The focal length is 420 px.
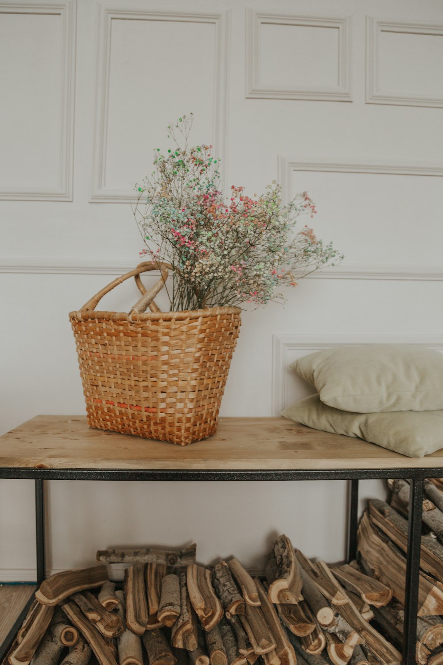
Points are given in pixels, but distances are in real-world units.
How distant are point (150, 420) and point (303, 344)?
73 cm

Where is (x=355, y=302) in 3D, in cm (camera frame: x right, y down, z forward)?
(53, -12, 165)

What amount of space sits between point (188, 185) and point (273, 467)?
32.2 inches

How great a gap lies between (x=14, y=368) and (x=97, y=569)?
0.80m

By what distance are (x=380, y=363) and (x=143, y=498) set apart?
1.02 m

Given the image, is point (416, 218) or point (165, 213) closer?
point (165, 213)

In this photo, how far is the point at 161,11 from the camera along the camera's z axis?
158cm

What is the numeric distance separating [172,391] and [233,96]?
1.19 m

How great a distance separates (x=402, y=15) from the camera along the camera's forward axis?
1.65 metres

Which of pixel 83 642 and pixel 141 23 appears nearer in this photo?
pixel 83 642

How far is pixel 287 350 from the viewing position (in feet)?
5.36

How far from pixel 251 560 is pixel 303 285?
109 cm

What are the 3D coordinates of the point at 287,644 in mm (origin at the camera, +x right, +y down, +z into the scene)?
(187, 883, 1180)

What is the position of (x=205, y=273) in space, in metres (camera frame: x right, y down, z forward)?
(-0.04, -0.16, 1.14)

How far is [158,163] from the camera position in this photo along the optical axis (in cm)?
125

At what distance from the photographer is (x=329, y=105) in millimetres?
1638

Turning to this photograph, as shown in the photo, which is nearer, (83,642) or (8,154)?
(83,642)

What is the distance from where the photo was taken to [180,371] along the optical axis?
3.57ft

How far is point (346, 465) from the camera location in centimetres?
106

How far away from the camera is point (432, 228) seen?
5.48 ft

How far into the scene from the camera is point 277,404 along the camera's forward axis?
1631 mm
